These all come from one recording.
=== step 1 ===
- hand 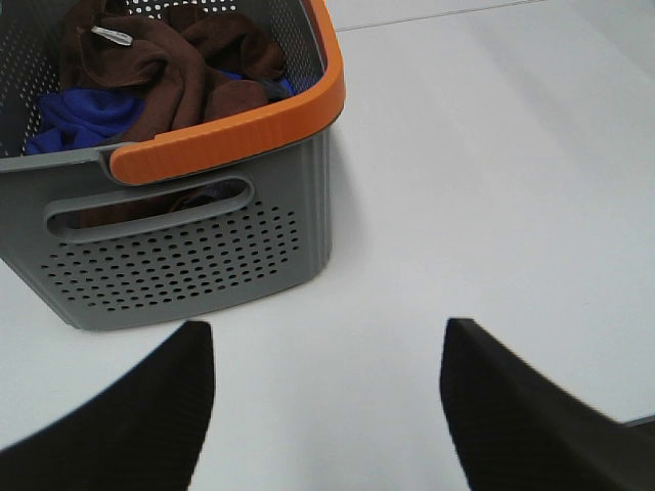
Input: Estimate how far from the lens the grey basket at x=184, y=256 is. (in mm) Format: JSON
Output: {"value_mm": 346}
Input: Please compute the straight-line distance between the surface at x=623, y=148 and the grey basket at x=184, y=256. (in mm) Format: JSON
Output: {"value_mm": 460}
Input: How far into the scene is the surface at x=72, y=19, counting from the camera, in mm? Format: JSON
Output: {"value_mm": 516}
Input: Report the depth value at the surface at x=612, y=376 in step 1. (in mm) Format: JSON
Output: {"value_mm": 374}
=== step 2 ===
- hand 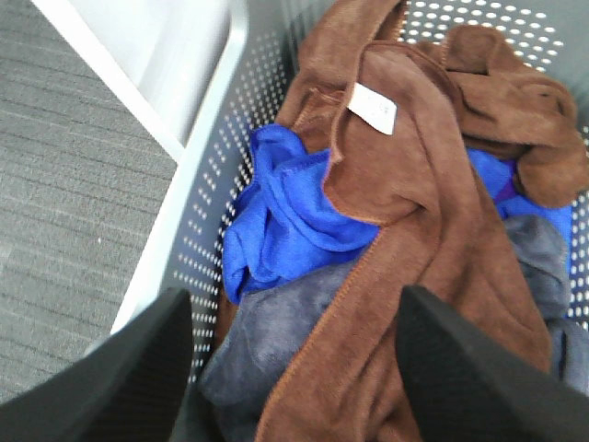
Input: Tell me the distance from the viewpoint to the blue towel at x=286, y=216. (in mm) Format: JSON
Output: {"value_mm": 323}
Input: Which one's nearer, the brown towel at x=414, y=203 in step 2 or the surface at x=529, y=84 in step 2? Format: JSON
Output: {"value": "brown towel at x=414, y=203 in step 2"}
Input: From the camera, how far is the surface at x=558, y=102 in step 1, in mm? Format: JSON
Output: {"value_mm": 590}
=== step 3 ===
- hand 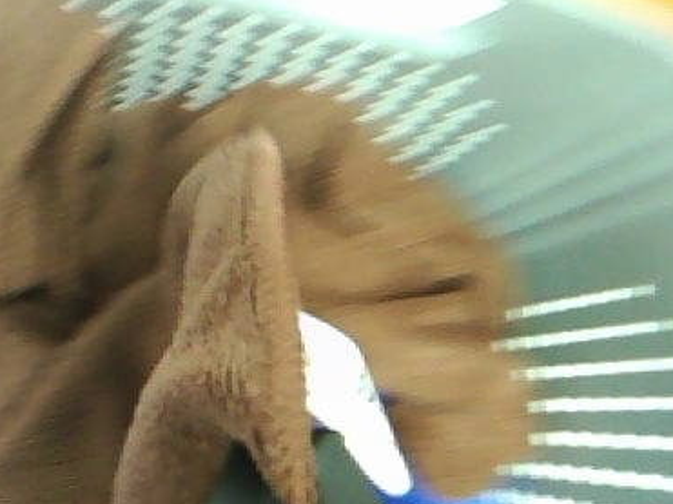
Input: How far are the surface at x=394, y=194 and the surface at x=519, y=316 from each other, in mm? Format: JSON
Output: {"value_mm": 68}
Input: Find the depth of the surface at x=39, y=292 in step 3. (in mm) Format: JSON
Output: {"value_mm": 219}
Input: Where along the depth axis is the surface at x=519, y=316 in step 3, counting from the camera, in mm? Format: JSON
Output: {"value_mm": 308}
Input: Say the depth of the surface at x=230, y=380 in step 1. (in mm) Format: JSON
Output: {"value_mm": 384}
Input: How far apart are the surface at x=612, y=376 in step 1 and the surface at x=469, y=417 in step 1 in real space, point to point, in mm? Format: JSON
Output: {"value_mm": 335}
